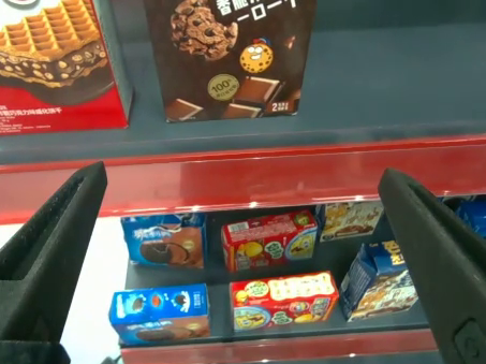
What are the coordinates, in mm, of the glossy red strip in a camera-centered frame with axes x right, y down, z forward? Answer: (72, -14, 234)
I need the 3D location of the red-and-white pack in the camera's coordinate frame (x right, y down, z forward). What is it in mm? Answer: (100, 145, 494)
